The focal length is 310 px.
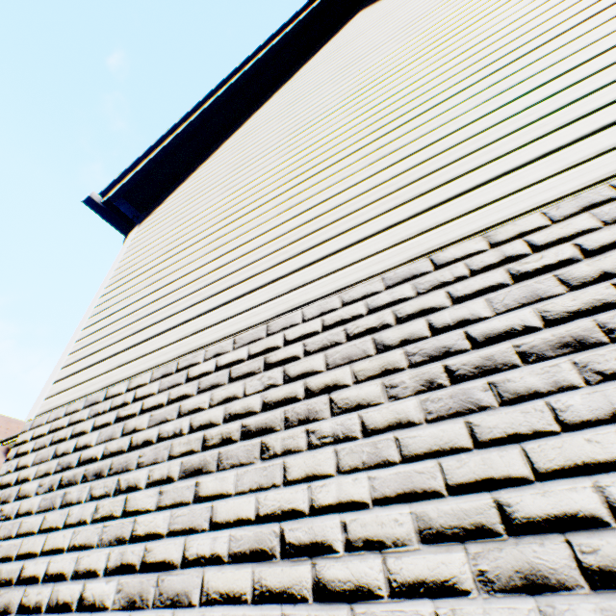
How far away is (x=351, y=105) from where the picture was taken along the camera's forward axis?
3.32 m

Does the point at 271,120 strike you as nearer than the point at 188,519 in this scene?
No

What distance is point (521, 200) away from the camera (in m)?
1.52

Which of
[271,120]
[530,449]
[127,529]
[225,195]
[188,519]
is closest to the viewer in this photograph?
[530,449]

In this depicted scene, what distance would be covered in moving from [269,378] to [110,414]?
1.41m

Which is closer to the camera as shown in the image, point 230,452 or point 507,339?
point 507,339

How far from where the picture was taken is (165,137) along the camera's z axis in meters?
4.98

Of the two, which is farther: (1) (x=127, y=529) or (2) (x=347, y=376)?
(1) (x=127, y=529)

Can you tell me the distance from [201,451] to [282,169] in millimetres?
2775

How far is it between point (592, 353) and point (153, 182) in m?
5.83

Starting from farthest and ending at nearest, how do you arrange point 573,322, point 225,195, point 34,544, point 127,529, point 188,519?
point 225,195 → point 34,544 → point 127,529 → point 188,519 → point 573,322

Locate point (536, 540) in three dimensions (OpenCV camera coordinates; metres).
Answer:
(0.63, 0.64, 0.85)

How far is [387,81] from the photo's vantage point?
3215 millimetres

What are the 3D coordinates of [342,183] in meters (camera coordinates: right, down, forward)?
(0.27, -1.00, 2.48)

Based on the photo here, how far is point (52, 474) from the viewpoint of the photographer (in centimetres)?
217

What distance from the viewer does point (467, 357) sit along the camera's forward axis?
47.9 inches

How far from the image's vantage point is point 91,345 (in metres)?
3.12

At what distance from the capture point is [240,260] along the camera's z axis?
2590mm

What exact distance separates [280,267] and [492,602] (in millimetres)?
1907

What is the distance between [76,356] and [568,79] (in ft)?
14.9

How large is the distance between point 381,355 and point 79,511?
78.5 inches

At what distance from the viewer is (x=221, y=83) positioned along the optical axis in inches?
204

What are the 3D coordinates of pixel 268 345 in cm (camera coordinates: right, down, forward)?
(-24, 22, 183)
